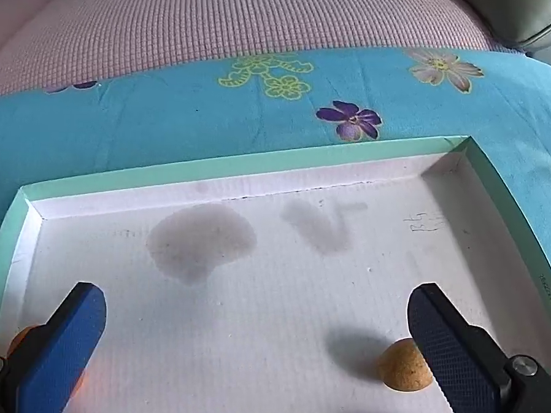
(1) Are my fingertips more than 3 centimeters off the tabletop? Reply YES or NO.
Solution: YES
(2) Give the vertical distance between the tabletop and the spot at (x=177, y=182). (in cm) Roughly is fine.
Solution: 2 centimeters
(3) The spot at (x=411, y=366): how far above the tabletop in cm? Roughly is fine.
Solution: 3 centimeters
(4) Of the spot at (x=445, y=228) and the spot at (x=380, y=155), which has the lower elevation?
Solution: The spot at (x=445, y=228)
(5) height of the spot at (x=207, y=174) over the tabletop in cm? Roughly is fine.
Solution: 2 centimeters
